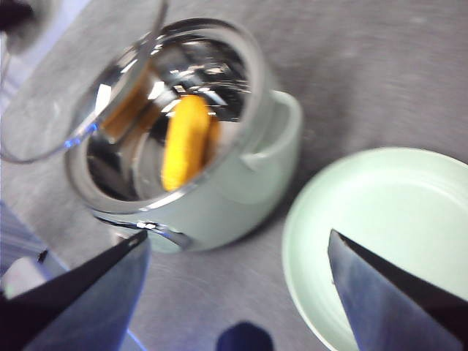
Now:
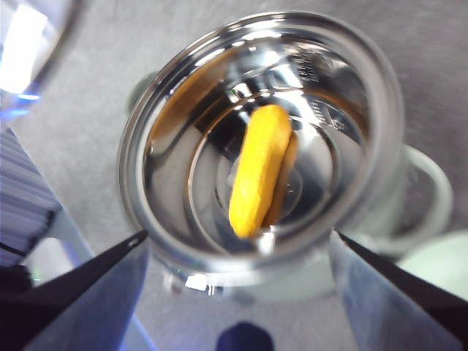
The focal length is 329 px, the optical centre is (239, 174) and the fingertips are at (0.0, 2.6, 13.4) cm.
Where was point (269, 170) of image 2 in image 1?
[192, 142]
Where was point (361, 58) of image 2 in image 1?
[237, 41]
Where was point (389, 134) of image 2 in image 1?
[258, 82]
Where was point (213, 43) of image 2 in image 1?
[131, 55]
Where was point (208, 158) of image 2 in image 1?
[149, 150]
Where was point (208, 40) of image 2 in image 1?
[127, 53]
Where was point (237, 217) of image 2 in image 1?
[169, 181]
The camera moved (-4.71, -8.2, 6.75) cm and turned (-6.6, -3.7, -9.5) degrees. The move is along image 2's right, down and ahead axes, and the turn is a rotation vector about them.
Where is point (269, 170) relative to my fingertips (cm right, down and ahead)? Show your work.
Match in image 1: (192, 142)
Lens distortion: small
Without the rotation = (192, 142) rotated by (6.6, 3.7, 9.5) degrees = (222, 98)
Disparity in y = 98 - 170 = -72 px
Pixels from centre = 98 - 174 = -76 px
Depth = (focal length * move down - pixels from centre * move ahead) / disparity = (329 * (-8.2) - (-76) * 6.75) / (-72) = (-2697.8 - (-513)) / (-72) = -2184.8 / (-72) = 30.3 cm
Right of the camera = (x - centre x) * depth / focal length = (269 - 239) * 30.3 / 329 = 2.8 cm
Down from the camera = (y - centre y) * depth / focal length = (170 - 174) * 30.3 / 329 = -0.4 cm
From the fingertips = (right, down, depth) - fingertips = (2.8, -0.4, 30.3) - (0.0, 2.6, 13.4) = (2.8, -3.0, 16.9) cm
Would the fingertips close on that exact spot? no
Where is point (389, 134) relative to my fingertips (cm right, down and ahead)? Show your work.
Match in image 1: (258, 82)
Lens distortion: small
Without the rotation = (258, 82) rotated by (6.6, 3.7, 9.5) degrees = (299, 45)
Disparity in x = 299 - 389 = -90 px
Pixels from centre = 299 - 239 = 60 px
Depth = (focal length * move right - pixels from centre * move ahead) / disparity = (329 * (-4.71) - 60 * 6.75) / (-90) = (-1549.59 - 405) / (-90) = -1954.59 / (-90) = 21.7 cm
Right of the camera = (x - centre x) * depth / focal length = (389 - 239) * 21.7 / 329 = 9.9 cm
Down from the camera = (y - centre y) * depth / focal length = (134 - 174) * 21.7 / 329 = -2.6 cm
From the fingertips = (right, down, depth) - fingertips = (9.9, -2.6, 21.7) - (0.0, 2.6, 13.4) = (9.9, -5.2, 8.3) cm
Would the fingertips close on that exact spot? no
